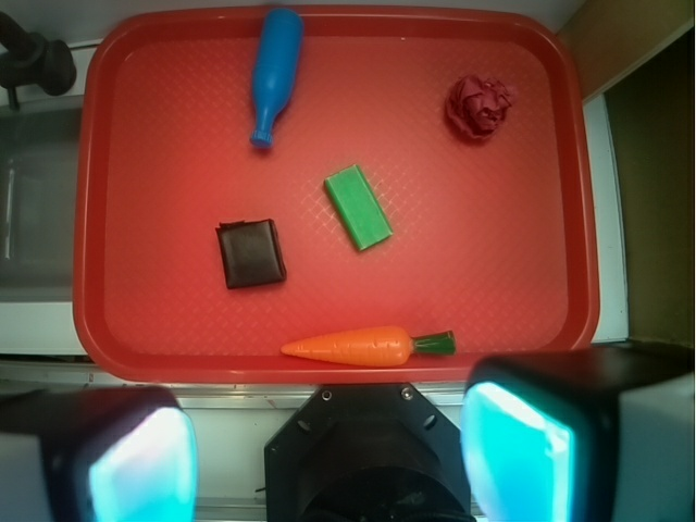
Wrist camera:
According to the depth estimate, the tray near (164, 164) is 277mm from the camera.
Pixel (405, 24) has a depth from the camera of 287mm.
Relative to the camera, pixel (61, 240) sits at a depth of 283mm.
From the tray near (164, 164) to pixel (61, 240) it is 109mm.
